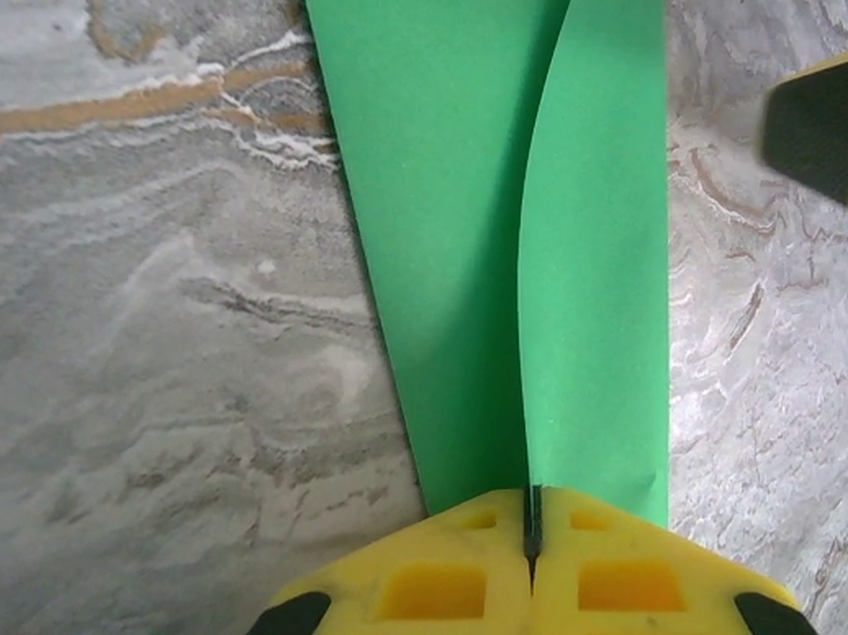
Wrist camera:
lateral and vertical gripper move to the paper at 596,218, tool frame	1.0 centimeters right, 3.7 centimeters up
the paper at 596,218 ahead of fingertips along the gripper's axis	3.0 centimeters
